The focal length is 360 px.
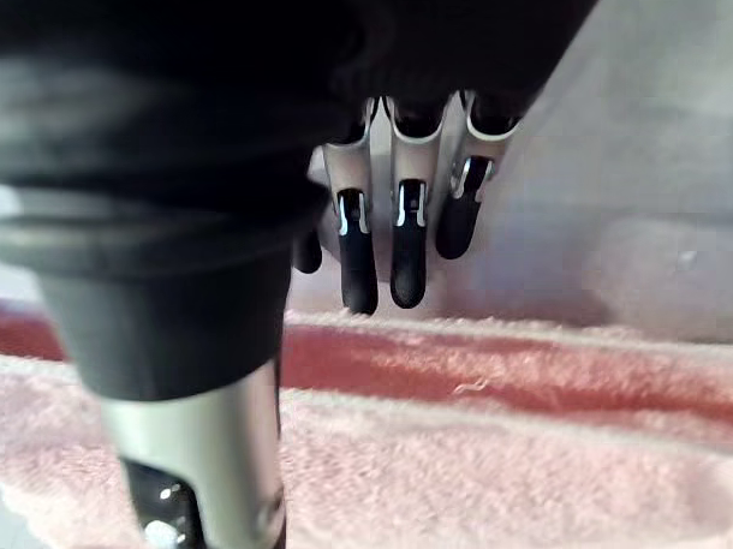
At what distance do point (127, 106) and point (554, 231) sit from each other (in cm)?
13.8

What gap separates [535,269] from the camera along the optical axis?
0.466 ft

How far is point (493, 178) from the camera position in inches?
5.94

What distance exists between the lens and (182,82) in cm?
4.2

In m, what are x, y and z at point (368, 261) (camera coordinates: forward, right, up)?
(0.131, 0.000, 0.005)

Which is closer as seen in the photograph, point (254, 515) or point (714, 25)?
point (254, 515)

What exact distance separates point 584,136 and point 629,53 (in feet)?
0.092

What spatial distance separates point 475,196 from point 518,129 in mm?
32

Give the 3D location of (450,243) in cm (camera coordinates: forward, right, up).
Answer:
(13.6, 3.1, 1.1)

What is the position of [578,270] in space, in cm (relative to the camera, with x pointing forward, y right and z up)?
(14.1, 8.1, 0.1)

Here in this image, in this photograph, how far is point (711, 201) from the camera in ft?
0.431

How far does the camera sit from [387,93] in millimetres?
66

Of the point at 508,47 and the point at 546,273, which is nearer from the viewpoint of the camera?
the point at 508,47

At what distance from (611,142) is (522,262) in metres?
0.050

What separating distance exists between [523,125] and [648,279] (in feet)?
0.245

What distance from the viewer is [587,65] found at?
0.126 meters

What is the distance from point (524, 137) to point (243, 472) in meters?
0.135

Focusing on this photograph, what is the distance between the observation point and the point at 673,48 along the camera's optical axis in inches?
4.80

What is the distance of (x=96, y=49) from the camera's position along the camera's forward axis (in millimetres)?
39

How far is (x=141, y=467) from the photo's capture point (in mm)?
59

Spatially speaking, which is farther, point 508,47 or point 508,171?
point 508,171
